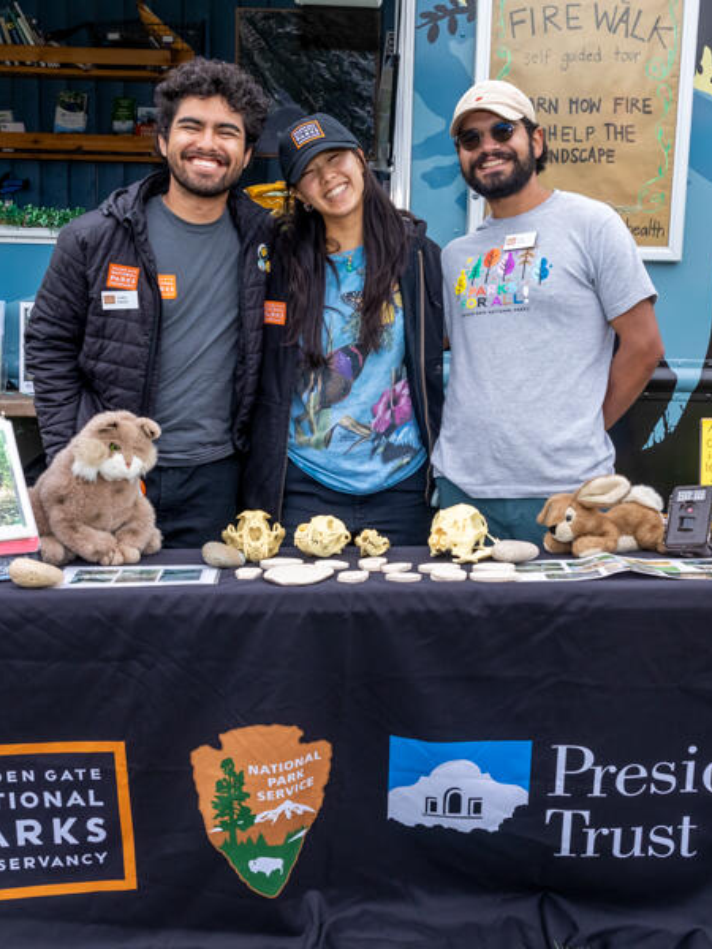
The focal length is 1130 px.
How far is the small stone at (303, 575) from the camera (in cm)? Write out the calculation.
Edge pixels: (262, 576), (335, 573)
Real size ~ 14.0 cm
Size in the image = sqrt((335 - 262)**2 + (576 - 573)**2) = 73 px
Depth = focal length * real size / size in the image = 1130 * 14.0 / 73 = 216.7 cm
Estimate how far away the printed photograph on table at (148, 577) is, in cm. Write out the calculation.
Edge pixels: (63, 577), (219, 575)
Real size ~ 29.8 cm
Size in the image = sqrt((219 - 63)**2 + (577 - 575)**2) = 156 px
Depth = focal length * real size / size in the image = 1130 * 29.8 / 156 = 215.9 cm
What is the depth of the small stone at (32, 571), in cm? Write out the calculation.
Edge pixels: (7, 571), (64, 577)
Real size ~ 10.3 cm
Size in the image = sqrt((64 - 7)**2 + (577 - 571)**2) = 57 px
Depth = focal length * real size / size in the image = 1130 * 10.3 / 57 = 204.2 cm
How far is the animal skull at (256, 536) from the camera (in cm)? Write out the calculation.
Edge pixels: (236, 517), (276, 555)
Real size ~ 11.4 cm
Size in the image = sqrt((276 - 236)**2 + (555 - 517)**2) = 55 px
Depth = focal length * real size / size in the image = 1130 * 11.4 / 55 = 234.2 cm
